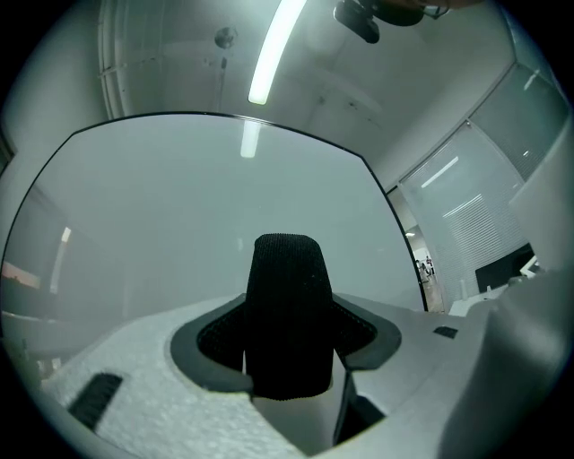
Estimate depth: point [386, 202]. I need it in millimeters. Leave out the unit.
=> 353
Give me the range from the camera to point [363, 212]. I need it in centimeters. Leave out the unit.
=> 27.7
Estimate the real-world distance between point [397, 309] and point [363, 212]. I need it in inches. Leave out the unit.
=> 8.4
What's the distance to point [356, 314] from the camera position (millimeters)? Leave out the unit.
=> 76
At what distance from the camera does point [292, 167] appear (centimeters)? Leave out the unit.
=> 25.6
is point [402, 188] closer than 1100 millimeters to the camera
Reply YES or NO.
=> NO.
